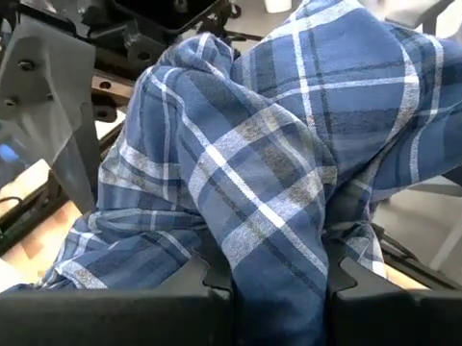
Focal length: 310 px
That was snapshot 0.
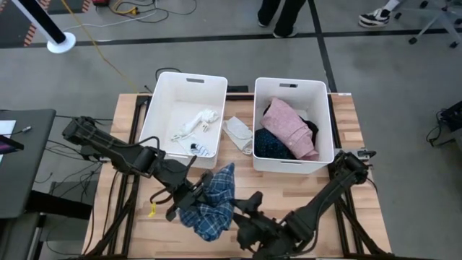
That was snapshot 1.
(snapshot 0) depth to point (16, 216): 22.9 inches
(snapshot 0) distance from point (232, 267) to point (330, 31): 2.6 inches
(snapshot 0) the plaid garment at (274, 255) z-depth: 2.5 inches
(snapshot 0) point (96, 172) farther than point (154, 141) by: 2.3 inches
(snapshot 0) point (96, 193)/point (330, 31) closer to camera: Point (330, 31)
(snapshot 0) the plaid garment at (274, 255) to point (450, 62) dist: 2.7 inches
